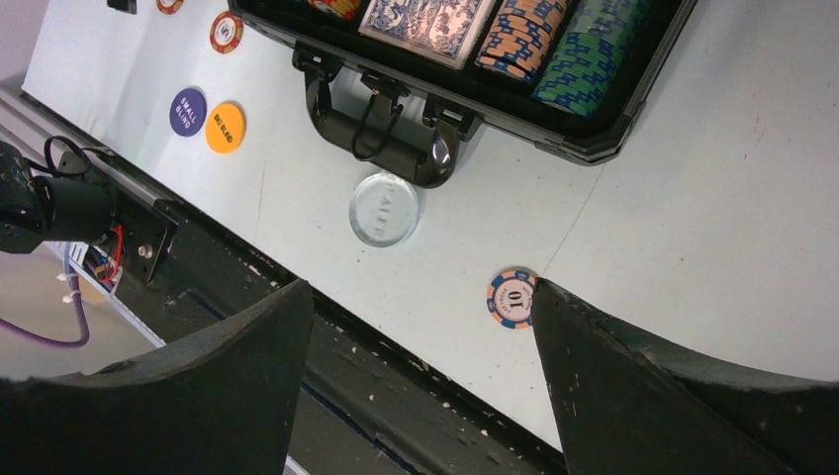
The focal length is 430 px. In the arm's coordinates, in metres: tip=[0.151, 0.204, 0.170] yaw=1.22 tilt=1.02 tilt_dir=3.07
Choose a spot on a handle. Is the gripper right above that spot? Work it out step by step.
Handle: pixel (423, 167)
Spot straight below the gripper: (515, 280)
Error right in the picture ~ -0.057 m
Error up in the picture ~ 0.078 m
Picture right, in the arm's axes = (cos(yaw), sin(yaw)) = (cos(1.22), sin(1.22)) = (0.344, 0.939)
Picture up, in the arm's axes = (-sin(yaw), cos(yaw)) = (-0.939, 0.344)
Move = error right * picture right + error up * picture up = -0.057 * (0.344, 0.939) + 0.078 * (-0.939, 0.344) = (-0.093, -0.027) m
Goal = tip + move = (0.151, 0.204) + (-0.093, -0.027) = (0.058, 0.177) m
Distance to move = sqrt((-0.093)**2 + (-0.027)**2) = 0.097 m
Lined up (within 0.02 m)? 0.097 >= 0.02, so no
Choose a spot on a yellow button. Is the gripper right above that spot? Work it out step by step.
Yellow button: pixel (226, 123)
Spot straight below the gripper: (515, 280)
Error right in the picture ~ -0.266 m
Error up in the picture ~ 0.145 m
Picture right, in the arm's axes = (cos(yaw), sin(yaw)) = (cos(1.22), sin(1.22)) = (0.344, 0.939)
Picture up, in the arm's axes = (-sin(yaw), cos(yaw)) = (-0.939, 0.344)
Move = error right * picture right + error up * picture up = -0.266 * (0.344, 0.939) + 0.145 * (-0.939, 0.344) = (-0.228, -0.200) m
Goal = tip + move = (0.151, 0.204) + (-0.228, -0.200) = (-0.077, 0.004) m
Distance to move = sqrt((-0.228)**2 + (-0.200)**2) = 0.303 m
Lined up (within 0.02 m)? 0.303 >= 0.02, so no
